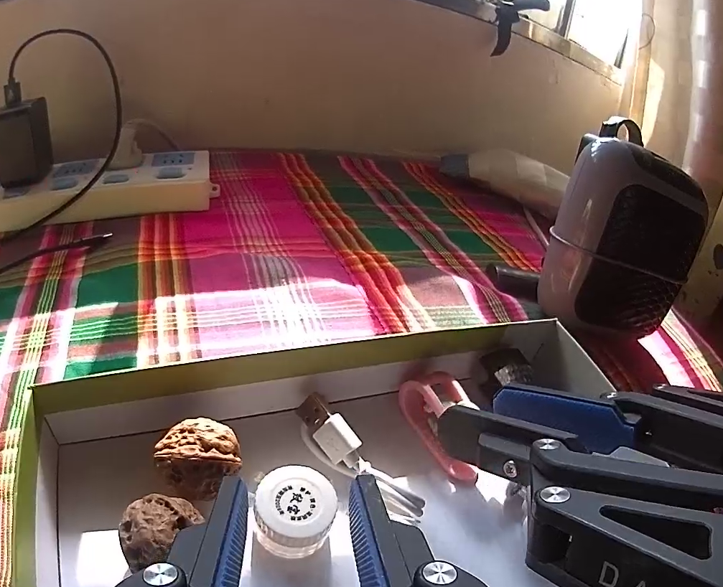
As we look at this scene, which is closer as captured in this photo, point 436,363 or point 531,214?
point 436,363

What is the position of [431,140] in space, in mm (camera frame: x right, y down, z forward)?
(88, -186, 510)

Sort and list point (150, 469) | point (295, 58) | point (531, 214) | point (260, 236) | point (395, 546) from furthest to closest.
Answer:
1. point (531, 214)
2. point (295, 58)
3. point (260, 236)
4. point (150, 469)
5. point (395, 546)

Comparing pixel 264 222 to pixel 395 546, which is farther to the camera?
pixel 264 222

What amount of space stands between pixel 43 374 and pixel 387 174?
0.380m

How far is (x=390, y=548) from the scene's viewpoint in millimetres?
81

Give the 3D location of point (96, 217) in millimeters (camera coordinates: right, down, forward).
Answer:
(-192, -65, 284)

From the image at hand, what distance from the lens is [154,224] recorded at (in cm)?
28.6

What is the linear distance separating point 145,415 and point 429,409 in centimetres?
11.3

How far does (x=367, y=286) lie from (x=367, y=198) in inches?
5.82

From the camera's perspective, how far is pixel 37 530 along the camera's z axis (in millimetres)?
92

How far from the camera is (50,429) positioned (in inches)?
5.09

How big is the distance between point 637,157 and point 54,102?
476 millimetres

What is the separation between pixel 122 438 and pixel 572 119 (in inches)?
25.53

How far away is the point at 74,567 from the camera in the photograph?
0.101 metres

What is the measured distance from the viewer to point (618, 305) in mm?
263

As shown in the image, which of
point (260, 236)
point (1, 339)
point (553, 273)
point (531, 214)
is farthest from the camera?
point (531, 214)

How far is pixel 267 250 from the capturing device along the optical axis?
286 mm

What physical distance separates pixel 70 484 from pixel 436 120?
502mm

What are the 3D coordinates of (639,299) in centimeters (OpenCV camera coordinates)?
(19.2, -0.5, 26.2)

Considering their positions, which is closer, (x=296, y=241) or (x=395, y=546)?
(x=395, y=546)

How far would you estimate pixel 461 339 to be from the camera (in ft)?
0.645

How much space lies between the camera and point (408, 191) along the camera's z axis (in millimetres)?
428
